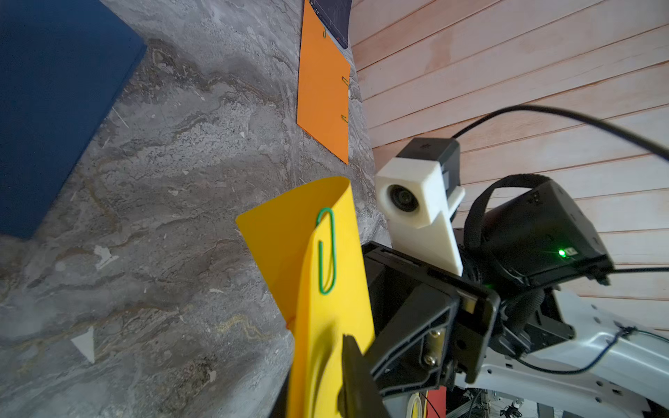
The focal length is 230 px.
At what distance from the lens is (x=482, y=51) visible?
0.467 metres

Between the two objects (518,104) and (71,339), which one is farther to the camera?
(518,104)

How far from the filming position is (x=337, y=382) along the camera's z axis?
93mm

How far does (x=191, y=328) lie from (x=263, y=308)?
0.074 metres

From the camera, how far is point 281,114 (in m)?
0.301

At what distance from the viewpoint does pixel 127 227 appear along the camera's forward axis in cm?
16.0

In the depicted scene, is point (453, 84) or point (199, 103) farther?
point (453, 84)

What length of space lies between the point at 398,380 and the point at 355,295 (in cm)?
7.5

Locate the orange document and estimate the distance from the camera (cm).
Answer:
[322, 83], 39.1 cm

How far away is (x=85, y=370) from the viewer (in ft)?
0.450

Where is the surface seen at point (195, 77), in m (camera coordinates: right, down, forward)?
(-0.120, -0.115, 0.211)

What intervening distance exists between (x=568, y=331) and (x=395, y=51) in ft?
1.819

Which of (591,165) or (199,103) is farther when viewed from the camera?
(591,165)

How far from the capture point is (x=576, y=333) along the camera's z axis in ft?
0.741

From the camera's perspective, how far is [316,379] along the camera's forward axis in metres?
0.075

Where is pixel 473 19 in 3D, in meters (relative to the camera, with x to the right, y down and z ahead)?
(0.285, -0.357, 0.458)

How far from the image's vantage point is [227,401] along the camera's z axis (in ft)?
0.673

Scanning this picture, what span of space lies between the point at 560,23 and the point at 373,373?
615 mm

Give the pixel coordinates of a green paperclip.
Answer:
(328,250)
